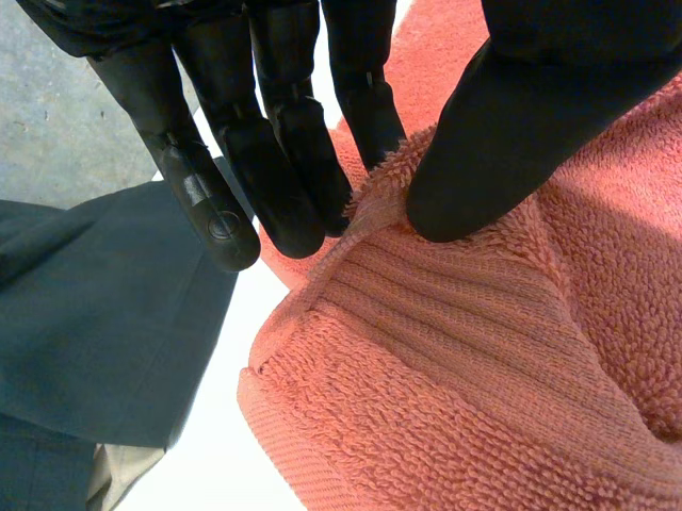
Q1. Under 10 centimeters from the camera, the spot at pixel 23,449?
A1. no

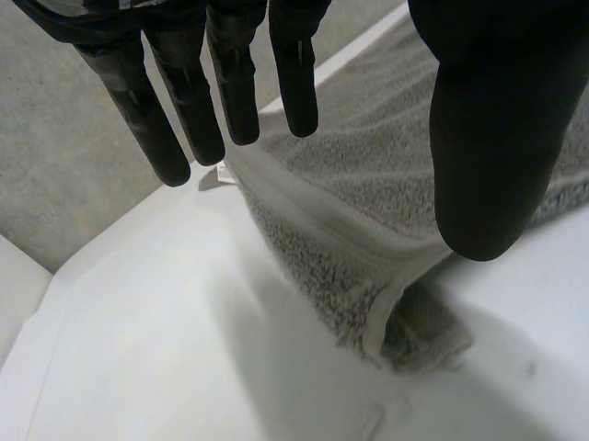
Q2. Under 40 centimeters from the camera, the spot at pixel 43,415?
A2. yes

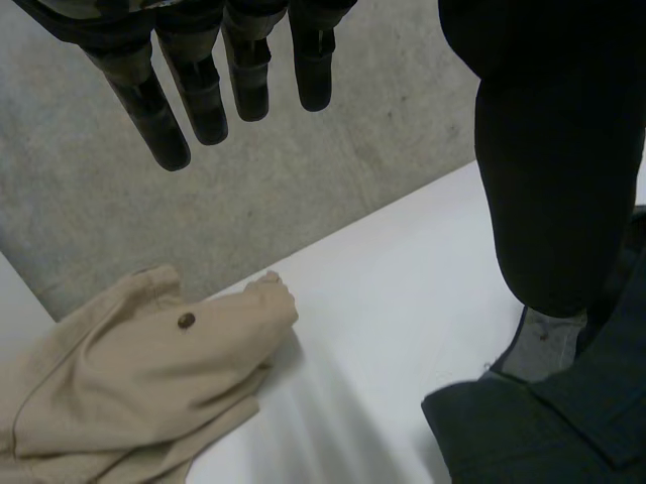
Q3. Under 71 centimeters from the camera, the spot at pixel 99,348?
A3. yes

